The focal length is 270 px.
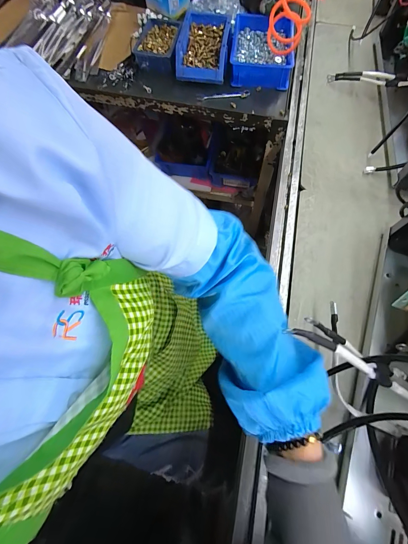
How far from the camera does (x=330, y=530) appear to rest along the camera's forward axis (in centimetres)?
22.4

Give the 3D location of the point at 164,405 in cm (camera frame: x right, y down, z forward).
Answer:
(-6.6, 23.6, 56.0)

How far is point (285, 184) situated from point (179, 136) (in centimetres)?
45.9

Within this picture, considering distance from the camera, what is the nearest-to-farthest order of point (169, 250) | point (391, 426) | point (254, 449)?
point (169, 250), point (391, 426), point (254, 449)

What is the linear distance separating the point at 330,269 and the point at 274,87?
46.5 centimetres

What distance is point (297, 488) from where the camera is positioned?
24.3 centimetres

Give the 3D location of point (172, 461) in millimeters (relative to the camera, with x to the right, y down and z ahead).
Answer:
(-50, 342, 582)

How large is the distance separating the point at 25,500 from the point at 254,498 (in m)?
0.304

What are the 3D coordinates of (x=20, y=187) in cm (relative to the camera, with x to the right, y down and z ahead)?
(-9.9, -4.9, 15.3)

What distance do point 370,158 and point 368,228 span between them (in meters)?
0.173

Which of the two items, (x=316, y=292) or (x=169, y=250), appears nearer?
(x=169, y=250)

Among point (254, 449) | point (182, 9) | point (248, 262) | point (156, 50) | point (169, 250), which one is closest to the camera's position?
point (169, 250)

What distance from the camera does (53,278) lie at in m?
0.197

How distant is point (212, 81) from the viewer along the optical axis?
57.7 centimetres

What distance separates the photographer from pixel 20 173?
0.150m

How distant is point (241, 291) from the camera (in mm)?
291

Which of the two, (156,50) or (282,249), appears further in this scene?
(156,50)

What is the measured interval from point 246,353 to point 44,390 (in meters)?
0.168

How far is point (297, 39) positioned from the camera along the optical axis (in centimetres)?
49.7

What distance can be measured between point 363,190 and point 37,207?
0.572 metres

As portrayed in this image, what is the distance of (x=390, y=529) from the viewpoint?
38.3cm

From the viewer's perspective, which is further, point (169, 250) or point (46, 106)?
point (169, 250)

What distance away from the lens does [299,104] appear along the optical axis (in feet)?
1.954
